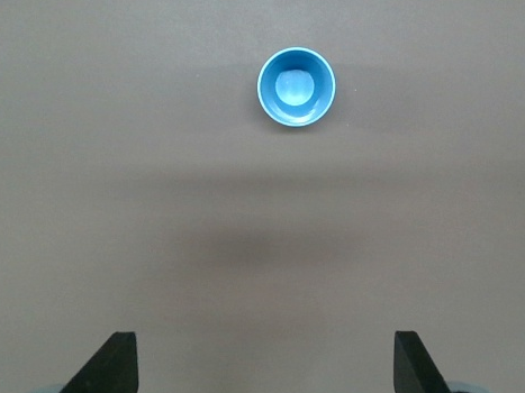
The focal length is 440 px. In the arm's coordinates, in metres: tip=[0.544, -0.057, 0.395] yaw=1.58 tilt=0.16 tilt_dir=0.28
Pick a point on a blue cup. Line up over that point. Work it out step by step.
Blue cup: pixel (297, 82)
Going straight down, the gripper lands at: (272, 151)
Error right in the picture: about 0.033 m
Error up in the picture: about 0.086 m
Picture right, in the arm's axes = (cos(yaw), sin(yaw)) = (cos(1.58), sin(1.58)) = (-0.009, 1.000)
Picture up, in the arm's axes = (-sin(yaw), cos(yaw)) = (-1.000, -0.009)
Move = error right * picture right + error up * picture up = 0.033 * (-0.009, 1.000) + 0.086 * (-1.000, -0.009) = (-0.086, 0.032) m
Goal = tip + move = (0.544, -0.057) + (-0.086, 0.032) = (0.458, -0.025) m
Distance to move = sqrt((-0.086)^2 + 0.032^2) = 0.092 m
Lined up already (within 0.02 m)? 0.092 >= 0.02, so no
